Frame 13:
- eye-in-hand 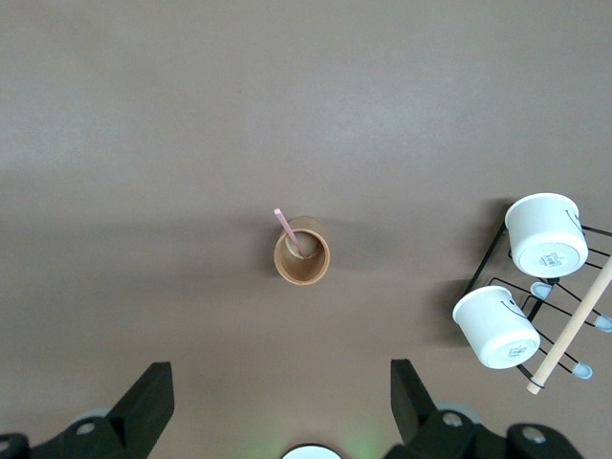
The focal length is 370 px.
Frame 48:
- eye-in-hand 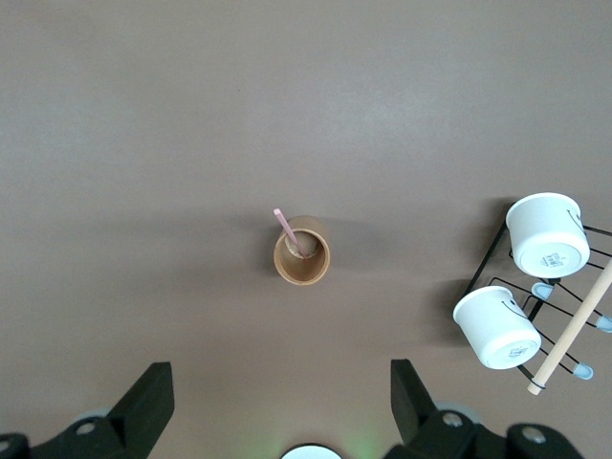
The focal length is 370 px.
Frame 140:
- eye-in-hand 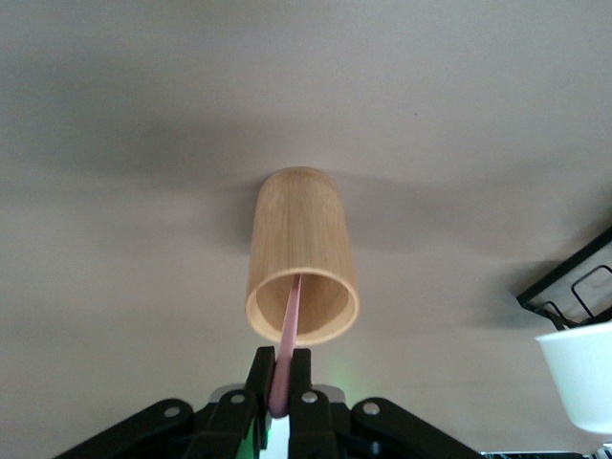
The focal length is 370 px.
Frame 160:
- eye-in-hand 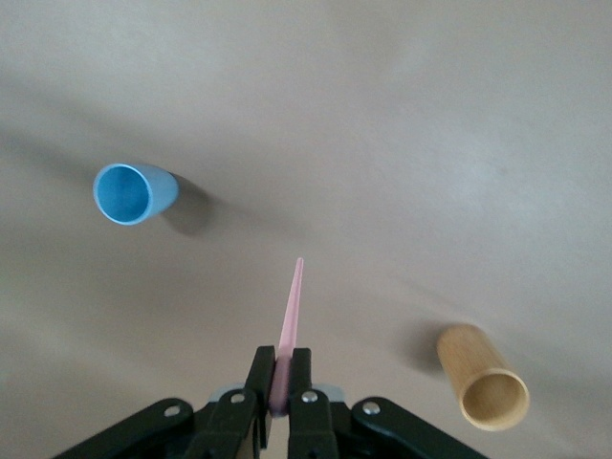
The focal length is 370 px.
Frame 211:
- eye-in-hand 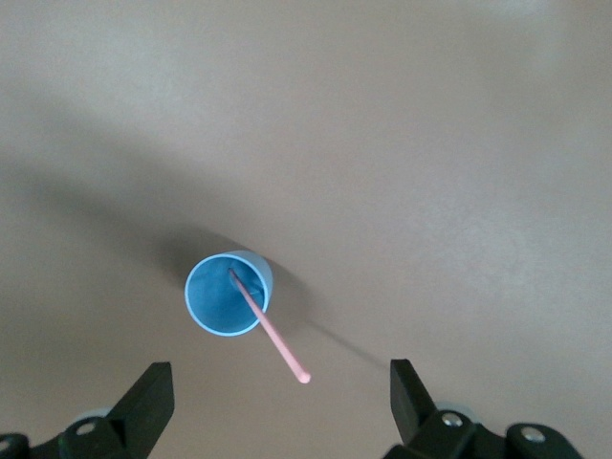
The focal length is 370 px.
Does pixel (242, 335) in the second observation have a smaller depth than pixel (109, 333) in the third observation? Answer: no
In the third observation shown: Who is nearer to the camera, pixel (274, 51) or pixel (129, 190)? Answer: pixel (274, 51)
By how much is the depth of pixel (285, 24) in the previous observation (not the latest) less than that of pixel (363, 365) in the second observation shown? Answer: 7.3 inches
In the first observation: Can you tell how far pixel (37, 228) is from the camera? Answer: roughly 25.5 inches
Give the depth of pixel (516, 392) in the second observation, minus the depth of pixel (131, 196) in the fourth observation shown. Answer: 5.9 inches
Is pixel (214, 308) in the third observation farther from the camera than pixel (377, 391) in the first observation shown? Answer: no
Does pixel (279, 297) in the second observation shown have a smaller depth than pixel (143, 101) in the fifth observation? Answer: no
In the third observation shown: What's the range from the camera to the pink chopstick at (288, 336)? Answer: roughly 6.4 inches
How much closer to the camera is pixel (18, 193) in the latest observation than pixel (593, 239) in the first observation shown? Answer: 6.6 inches
